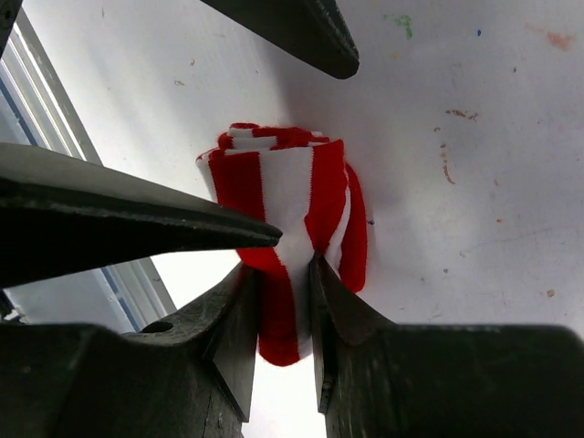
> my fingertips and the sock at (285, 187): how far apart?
4.5 cm
